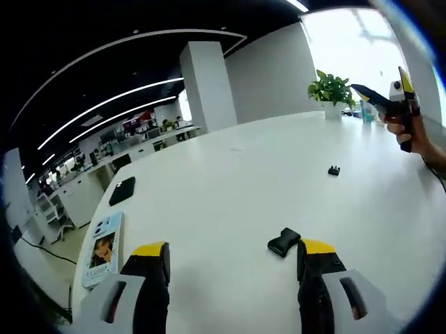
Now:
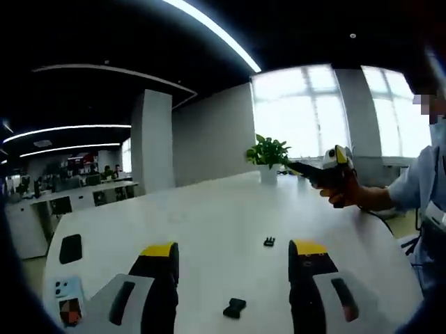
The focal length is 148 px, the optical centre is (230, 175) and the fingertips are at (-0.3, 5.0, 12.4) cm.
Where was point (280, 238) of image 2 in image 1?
[345, 171]
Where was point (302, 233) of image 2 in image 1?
[365, 176]
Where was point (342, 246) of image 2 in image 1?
[404, 199]
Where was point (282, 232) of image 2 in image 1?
[347, 166]
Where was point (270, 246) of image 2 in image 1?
[335, 175]
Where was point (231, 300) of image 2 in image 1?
[284, 230]
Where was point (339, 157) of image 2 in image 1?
[406, 85]
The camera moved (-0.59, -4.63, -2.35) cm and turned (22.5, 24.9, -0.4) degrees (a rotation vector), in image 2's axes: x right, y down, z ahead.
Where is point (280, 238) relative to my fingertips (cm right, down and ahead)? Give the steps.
Match in image 1: (345, 171)
Lens distortion: too large to triangulate
Depth: about 29.0 cm
Right of the camera: about 11.0 cm
Down from the camera: about 13.7 cm
From the fingertips = (right, down, depth) - fingertips = (11.0, 13.7, 29.0) - (-0.3, 5.0, 12.4) = (11.3, 8.7, 16.6) cm
Between the fingers? no
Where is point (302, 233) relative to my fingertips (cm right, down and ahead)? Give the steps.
Match in image 1: (365, 176)
Lens distortion: too large to triangulate
Depth: about 29.4 cm
Right of the camera: about 16.8 cm
Down from the camera: about 13.4 cm
From the fingertips = (right, down, depth) - fingertips = (16.8, 13.4, 29.4) - (-0.3, 5.0, 12.4) = (17.1, 8.4, 17.0) cm
Between the fingers? no
